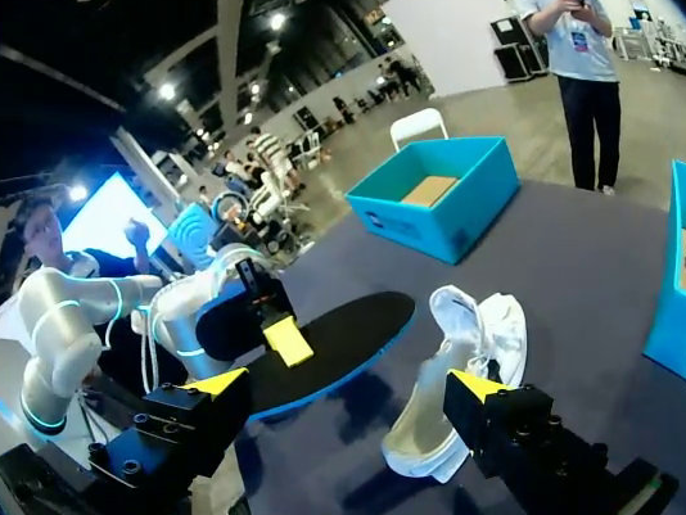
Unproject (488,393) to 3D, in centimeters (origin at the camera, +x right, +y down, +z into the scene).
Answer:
(5.3, 4.9, 7.9)

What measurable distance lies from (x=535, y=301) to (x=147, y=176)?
6.923 m

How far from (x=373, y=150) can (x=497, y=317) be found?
4.559 metres

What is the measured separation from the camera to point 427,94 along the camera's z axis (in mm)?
5395

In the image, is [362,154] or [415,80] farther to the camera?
[415,80]

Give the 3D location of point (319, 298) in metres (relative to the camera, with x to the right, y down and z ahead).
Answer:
(-0.065, 0.112, 0.733)

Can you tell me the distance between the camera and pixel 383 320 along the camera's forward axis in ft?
0.652

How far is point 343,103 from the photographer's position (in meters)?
6.306

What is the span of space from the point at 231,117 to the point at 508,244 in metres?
7.353

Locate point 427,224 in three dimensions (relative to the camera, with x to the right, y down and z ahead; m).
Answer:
(0.160, -0.065, 0.498)

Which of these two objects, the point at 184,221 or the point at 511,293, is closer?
the point at 511,293

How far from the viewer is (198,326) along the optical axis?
251 mm

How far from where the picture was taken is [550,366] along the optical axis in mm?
267

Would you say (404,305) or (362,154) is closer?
(404,305)

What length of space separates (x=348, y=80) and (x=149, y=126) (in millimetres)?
5216

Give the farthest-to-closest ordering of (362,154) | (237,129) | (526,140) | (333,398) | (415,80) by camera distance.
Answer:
(237,129) > (415,80) > (362,154) > (526,140) > (333,398)

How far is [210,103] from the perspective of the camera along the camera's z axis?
18.303ft

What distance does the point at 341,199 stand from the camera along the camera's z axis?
362.0cm

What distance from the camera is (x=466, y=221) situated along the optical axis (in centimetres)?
50.1

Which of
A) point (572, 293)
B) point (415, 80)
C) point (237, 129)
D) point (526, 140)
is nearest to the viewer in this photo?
point (572, 293)

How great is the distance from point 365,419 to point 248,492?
1.006ft

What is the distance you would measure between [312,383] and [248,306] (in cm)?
13.4

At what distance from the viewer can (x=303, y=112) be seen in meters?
6.314
